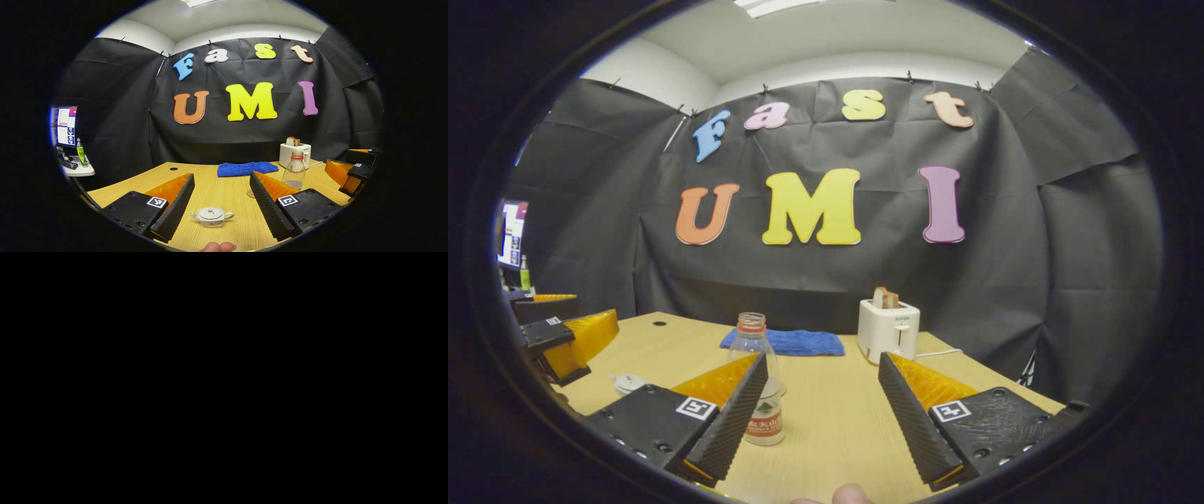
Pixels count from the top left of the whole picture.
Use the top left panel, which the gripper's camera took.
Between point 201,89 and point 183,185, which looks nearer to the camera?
point 183,185

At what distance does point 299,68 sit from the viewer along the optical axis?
0.597 meters

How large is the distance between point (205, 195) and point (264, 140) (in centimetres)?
49.7

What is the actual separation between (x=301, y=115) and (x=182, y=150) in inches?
34.46

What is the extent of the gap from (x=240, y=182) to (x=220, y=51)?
112.1cm

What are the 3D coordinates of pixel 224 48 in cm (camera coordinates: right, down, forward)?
(0.9, -82.6, 78.7)

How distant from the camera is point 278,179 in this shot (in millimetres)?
407

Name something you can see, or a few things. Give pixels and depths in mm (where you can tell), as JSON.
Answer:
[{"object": "coaster", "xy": [250, 193]}, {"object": "teapot", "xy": [212, 216]}, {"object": "blue cloth", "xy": [246, 168], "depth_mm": 546}]

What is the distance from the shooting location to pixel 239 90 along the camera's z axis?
70.3cm

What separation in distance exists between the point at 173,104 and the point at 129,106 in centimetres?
37.3

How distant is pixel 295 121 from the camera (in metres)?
0.618

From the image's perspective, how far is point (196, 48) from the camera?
33.80 inches

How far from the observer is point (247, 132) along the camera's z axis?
674mm

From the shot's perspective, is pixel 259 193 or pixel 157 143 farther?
pixel 157 143

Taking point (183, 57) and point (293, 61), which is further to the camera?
point (183, 57)

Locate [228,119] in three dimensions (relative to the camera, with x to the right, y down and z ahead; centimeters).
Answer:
(3.1, -6.1, 70.3)

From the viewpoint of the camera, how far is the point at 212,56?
2.602 ft

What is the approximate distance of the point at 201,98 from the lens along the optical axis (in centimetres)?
76.5
